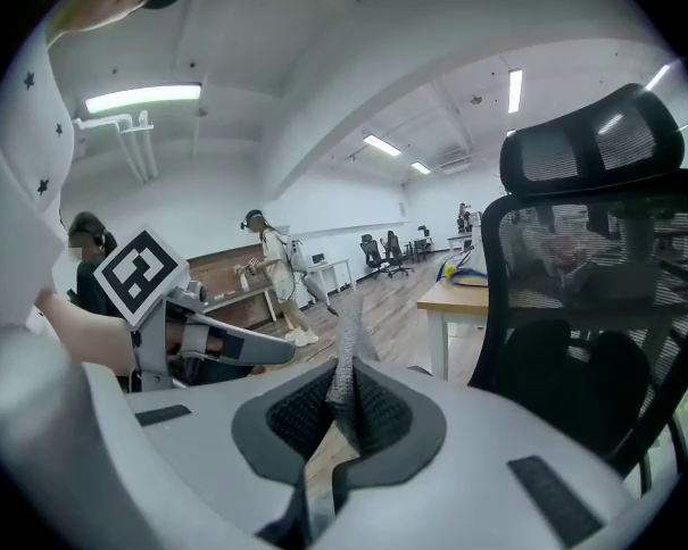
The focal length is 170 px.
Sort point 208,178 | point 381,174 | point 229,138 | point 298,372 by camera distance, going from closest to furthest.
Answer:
point 298,372
point 229,138
point 208,178
point 381,174

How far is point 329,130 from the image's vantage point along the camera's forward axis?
137.3cm

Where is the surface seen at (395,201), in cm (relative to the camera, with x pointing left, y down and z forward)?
(-173.6, -250.5, 545.1)

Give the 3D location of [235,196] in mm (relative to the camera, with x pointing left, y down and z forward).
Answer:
(1787, -1307, 2433)

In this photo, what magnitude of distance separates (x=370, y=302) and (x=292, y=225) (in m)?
2.029

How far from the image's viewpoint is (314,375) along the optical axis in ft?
0.265

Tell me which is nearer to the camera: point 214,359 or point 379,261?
point 214,359

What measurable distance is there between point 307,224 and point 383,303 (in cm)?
214.7

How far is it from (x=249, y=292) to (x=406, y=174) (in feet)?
19.751

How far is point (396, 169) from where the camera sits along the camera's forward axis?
16.126ft

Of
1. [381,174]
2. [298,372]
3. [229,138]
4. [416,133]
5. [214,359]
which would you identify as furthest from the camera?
[381,174]

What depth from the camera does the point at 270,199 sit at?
106.66 inches

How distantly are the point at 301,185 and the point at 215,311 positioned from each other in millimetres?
2838

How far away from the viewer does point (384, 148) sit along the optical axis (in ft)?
9.849

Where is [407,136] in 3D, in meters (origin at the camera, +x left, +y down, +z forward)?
(-1.457, -3.202, 3.201)

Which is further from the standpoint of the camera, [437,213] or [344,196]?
[437,213]

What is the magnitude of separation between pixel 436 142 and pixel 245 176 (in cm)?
451.0

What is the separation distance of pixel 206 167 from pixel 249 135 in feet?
2.807

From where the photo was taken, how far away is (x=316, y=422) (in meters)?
0.077

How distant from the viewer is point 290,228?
10.259 feet

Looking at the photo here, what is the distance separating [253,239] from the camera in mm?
2674

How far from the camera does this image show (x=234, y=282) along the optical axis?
2.520 m
